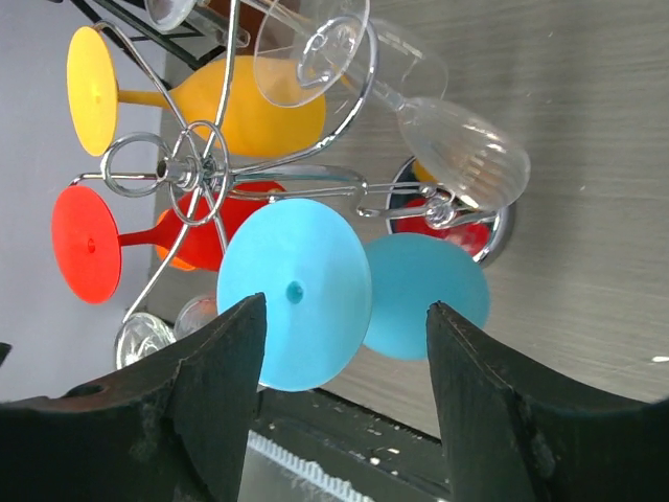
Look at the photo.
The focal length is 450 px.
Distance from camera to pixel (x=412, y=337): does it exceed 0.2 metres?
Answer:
Yes
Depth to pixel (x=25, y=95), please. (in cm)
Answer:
75.0 centimetres
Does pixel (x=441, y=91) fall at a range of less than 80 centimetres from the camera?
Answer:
Yes
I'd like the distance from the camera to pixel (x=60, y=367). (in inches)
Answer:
34.0 inches
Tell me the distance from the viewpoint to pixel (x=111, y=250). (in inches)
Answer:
11.0 inches
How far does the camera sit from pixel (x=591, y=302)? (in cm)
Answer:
41.0 centimetres
